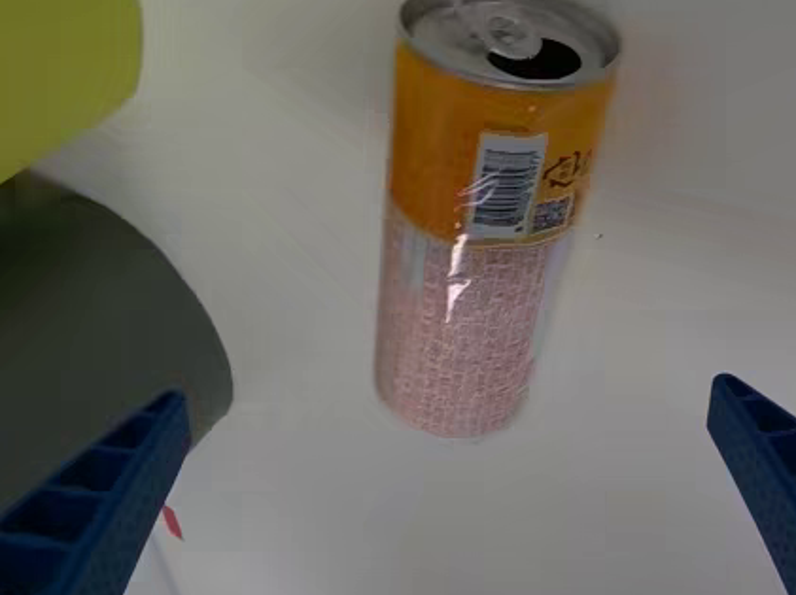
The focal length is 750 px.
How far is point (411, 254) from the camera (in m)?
0.19
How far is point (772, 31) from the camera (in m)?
0.17
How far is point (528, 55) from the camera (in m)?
0.16
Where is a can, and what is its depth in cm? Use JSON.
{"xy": [496, 119], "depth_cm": 15.7}
